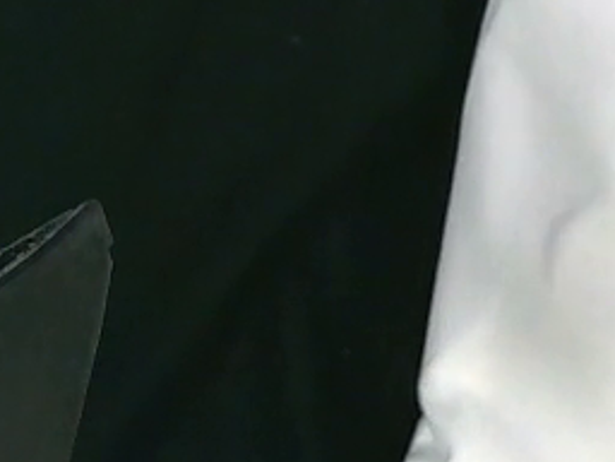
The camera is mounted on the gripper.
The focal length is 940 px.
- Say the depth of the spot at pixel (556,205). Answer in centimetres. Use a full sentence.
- Relative to the camera, the spot at pixel (556,205) sits at a depth of 22.5 cm.
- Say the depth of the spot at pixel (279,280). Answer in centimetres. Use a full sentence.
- Relative to the camera, the spot at pixel (279,280) sits at a depth of 26.9 cm.
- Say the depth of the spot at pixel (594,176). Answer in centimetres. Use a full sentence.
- Relative to the camera, the spot at pixel (594,176) sits at a depth of 21.8 cm.
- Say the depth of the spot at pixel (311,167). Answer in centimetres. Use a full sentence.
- Relative to the camera, the spot at pixel (311,167) sits at a depth of 26.9 cm.
